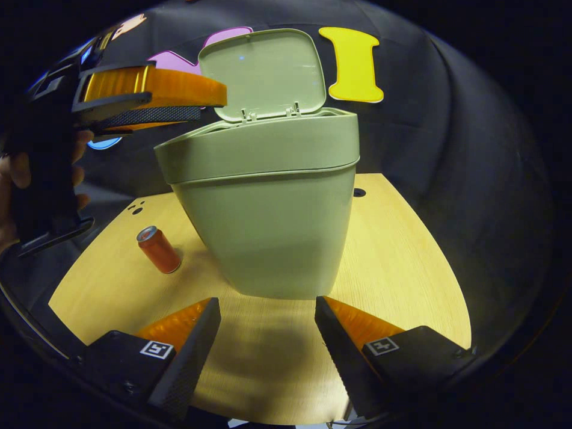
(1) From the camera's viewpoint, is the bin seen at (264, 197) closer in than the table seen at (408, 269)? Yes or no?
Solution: yes
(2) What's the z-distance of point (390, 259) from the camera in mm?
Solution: 330
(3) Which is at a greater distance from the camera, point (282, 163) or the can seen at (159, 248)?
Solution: can seen at (159, 248)
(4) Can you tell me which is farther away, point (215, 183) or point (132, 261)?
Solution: point (132, 261)
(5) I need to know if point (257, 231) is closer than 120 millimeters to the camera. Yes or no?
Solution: no
